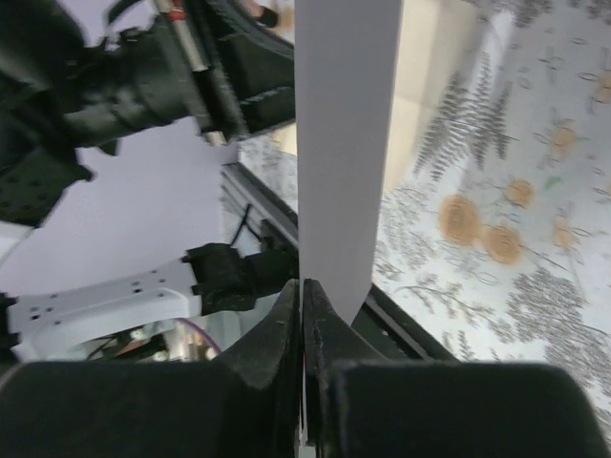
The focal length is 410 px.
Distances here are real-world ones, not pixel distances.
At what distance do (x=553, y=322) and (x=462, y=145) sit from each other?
13.6 centimetres

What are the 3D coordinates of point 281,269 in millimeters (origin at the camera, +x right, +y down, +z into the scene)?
(-33, 56, 569)

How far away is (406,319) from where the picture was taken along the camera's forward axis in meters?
0.399

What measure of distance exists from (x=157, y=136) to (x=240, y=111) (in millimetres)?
522

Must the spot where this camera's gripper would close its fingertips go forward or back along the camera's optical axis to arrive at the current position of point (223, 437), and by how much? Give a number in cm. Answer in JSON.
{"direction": "back", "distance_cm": 11.8}

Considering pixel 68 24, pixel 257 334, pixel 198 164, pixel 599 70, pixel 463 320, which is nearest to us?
pixel 257 334

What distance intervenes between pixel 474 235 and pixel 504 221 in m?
0.029

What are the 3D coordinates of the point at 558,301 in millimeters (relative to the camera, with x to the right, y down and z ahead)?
(161, 46, 259)

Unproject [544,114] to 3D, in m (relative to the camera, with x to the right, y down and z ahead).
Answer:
(0.144, -0.069, 0.247)

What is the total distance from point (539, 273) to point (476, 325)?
7.4cm

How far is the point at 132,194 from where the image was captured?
0.753 meters

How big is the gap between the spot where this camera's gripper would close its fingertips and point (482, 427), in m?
0.120

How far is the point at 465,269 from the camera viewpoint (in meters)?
0.322

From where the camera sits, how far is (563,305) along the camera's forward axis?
0.842 feet

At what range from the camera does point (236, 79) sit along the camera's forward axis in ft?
0.856

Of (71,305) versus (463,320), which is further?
(71,305)

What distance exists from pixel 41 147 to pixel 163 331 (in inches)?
52.82

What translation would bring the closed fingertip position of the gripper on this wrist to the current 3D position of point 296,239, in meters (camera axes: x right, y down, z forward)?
(-0.012, -0.005, 0.423)

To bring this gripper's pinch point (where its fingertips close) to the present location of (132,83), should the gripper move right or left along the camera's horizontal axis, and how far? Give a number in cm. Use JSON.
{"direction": "left", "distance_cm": 10.9}

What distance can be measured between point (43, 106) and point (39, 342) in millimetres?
282

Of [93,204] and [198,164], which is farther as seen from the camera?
[198,164]

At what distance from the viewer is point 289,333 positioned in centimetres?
9.3

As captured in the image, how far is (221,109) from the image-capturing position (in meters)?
0.265

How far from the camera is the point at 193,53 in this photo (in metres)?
0.242

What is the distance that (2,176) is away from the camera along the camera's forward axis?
272 mm

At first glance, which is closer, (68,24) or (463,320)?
(68,24)

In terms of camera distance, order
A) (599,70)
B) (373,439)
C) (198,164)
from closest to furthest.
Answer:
(373,439), (599,70), (198,164)
